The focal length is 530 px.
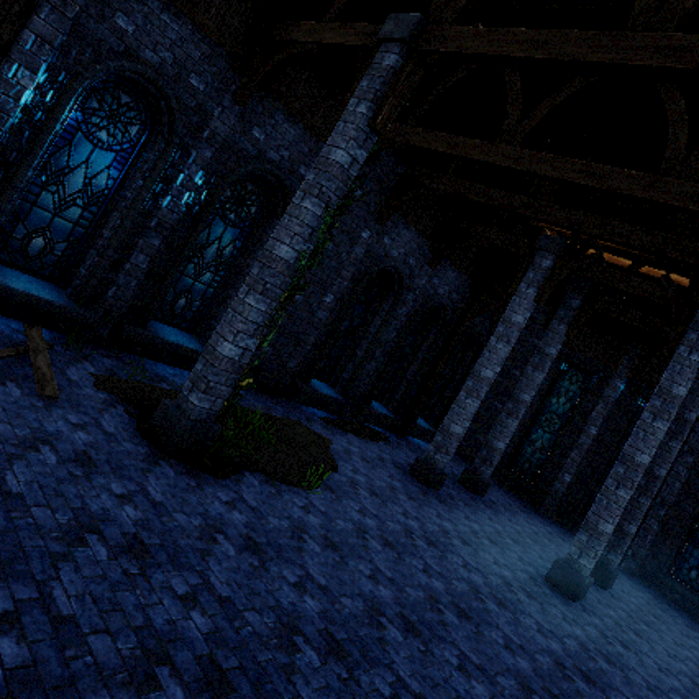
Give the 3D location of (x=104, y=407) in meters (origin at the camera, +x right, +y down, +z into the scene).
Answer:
(-3.46, 0.78, 7.73)

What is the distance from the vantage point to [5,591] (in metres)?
3.98

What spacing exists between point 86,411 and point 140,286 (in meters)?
3.63

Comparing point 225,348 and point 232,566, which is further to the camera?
point 225,348

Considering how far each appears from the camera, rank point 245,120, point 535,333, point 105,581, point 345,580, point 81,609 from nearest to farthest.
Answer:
point 81,609 < point 105,581 < point 345,580 < point 245,120 < point 535,333

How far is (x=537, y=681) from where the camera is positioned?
697 cm

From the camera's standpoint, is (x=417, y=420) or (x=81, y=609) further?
(x=417, y=420)

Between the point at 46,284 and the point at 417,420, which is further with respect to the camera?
the point at 417,420

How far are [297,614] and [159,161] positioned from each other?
7612 mm

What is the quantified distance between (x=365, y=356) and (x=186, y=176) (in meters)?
7.57

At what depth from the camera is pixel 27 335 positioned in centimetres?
808

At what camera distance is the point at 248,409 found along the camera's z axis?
1090 cm

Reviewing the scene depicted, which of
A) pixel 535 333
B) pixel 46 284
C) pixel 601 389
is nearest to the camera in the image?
pixel 46 284

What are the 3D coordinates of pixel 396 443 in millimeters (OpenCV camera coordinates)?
(1512, 2909, 16907)

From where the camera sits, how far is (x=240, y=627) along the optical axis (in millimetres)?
4938

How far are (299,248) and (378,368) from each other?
9.39 metres

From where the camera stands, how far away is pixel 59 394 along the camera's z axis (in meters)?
7.37

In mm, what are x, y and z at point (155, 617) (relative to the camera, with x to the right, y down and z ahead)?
(-1546, 2122, 4503)

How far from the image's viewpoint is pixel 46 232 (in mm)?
9166

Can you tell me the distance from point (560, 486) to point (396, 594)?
1395 cm

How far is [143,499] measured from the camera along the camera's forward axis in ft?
19.8

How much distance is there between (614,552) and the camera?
13514 millimetres

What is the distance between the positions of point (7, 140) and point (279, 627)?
7765mm
